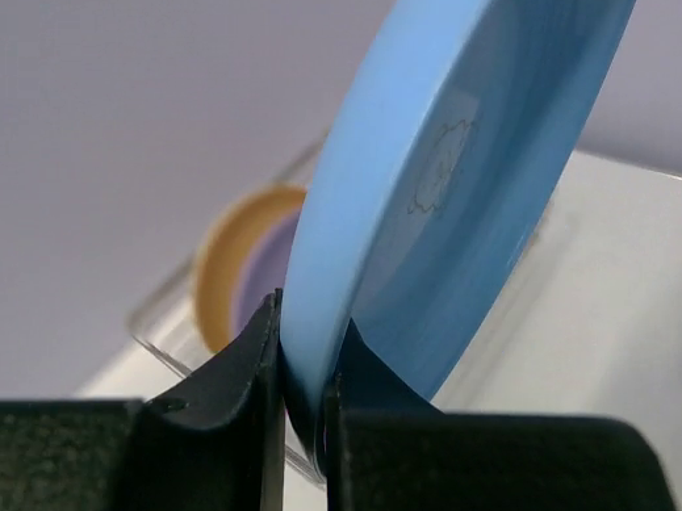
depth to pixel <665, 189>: 637 millimetres
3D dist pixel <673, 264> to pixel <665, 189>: 121 millimetres
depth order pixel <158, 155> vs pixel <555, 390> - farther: Pixel <158, 155>
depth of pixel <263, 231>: 536 millimetres
